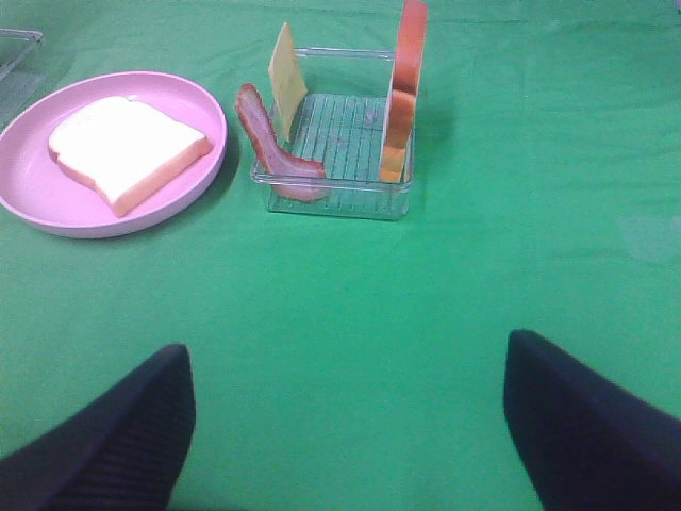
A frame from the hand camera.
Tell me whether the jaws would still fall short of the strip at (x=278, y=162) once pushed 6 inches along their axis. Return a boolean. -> true
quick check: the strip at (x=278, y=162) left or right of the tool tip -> That's left.
